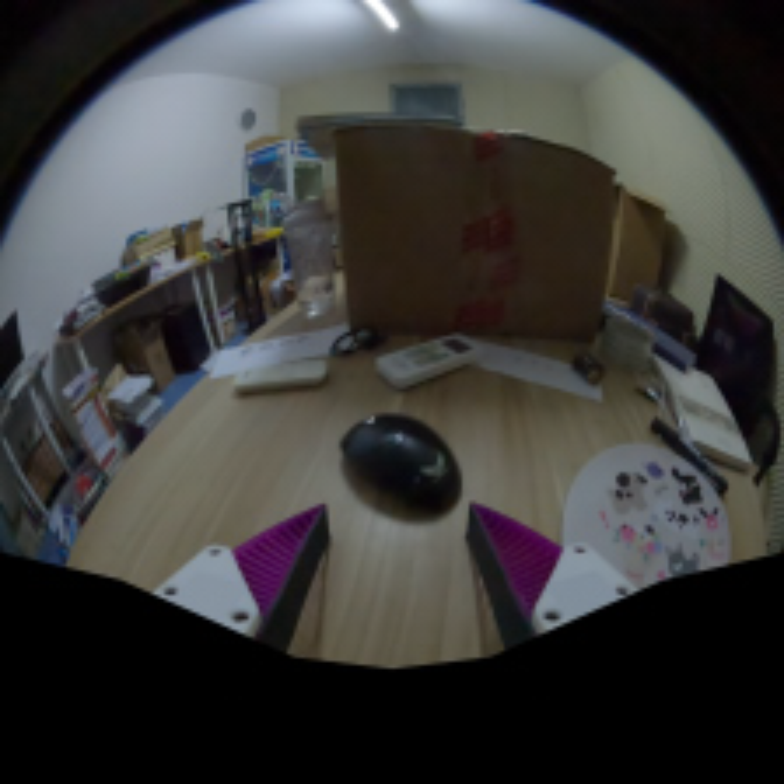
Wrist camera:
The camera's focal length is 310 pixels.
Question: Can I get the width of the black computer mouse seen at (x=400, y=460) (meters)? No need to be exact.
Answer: Probably around 0.06 meters.

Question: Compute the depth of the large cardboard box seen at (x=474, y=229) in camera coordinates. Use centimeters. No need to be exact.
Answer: About 36 centimeters from the camera.

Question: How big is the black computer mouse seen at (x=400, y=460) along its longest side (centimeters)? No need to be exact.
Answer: Roughly 10 centimeters.

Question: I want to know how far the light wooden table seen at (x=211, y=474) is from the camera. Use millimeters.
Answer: About 236 millimeters.

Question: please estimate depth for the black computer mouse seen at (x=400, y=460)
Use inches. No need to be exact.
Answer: Close to 8 inches.

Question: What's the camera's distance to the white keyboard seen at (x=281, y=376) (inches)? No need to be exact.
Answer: It's roughly 14 inches from the lens.

